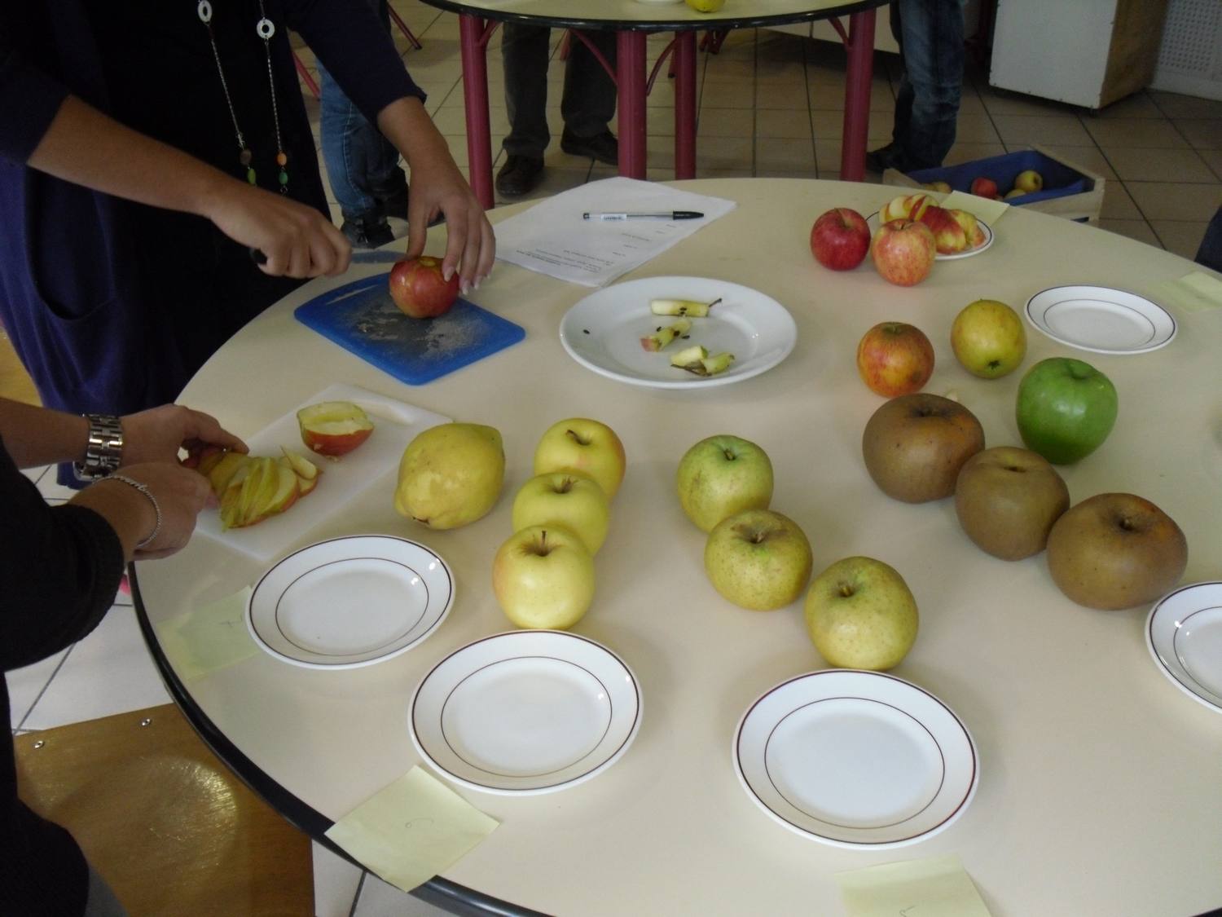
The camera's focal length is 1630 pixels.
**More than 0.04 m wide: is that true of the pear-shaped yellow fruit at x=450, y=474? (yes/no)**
yes

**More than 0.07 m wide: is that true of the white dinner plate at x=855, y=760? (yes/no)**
yes

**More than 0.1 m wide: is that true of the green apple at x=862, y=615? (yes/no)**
no

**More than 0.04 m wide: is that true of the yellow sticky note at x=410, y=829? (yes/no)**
yes

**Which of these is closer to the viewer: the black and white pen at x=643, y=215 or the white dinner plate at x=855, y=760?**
white dinner plate

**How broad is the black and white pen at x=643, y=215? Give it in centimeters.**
1

